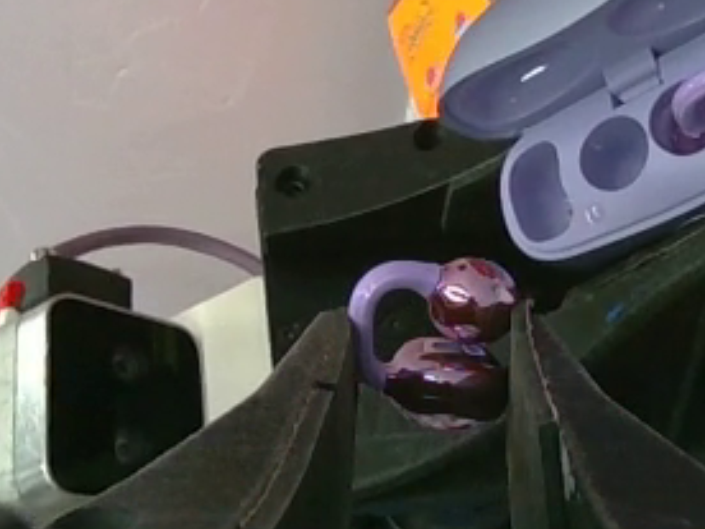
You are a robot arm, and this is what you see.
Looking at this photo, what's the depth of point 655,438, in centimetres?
9.5 cm.
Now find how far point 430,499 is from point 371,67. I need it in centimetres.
65.4 cm.
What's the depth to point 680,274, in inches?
6.4 in.
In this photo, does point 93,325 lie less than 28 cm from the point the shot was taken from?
Yes.
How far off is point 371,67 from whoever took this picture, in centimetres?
81.6 cm.
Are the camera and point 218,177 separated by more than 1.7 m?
No.
